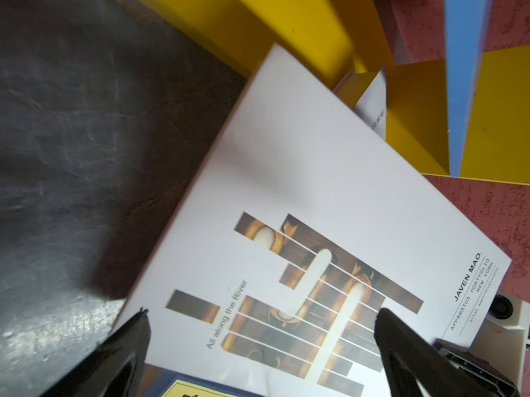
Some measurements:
- the white book seen at (311, 234) lateral position vs fingertips (inches): right 1.2
- remaining TCP advance to the white book seen at (311, 234) (inches): 2.0
